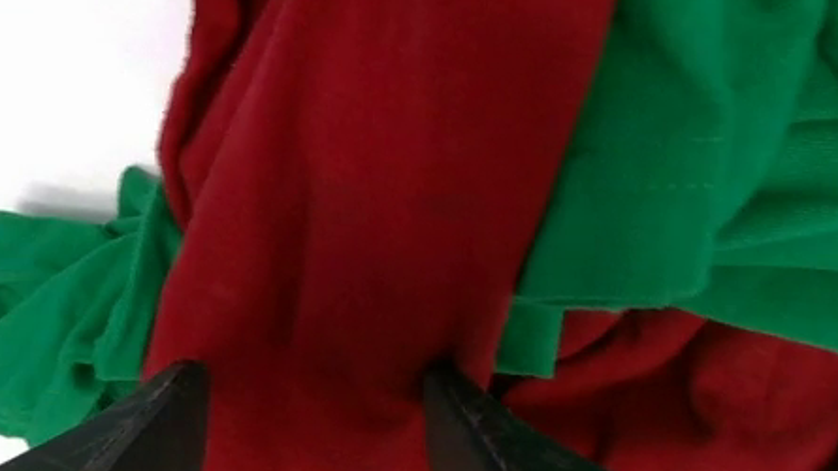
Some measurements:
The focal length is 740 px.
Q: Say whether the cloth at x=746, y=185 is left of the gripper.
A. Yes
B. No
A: B
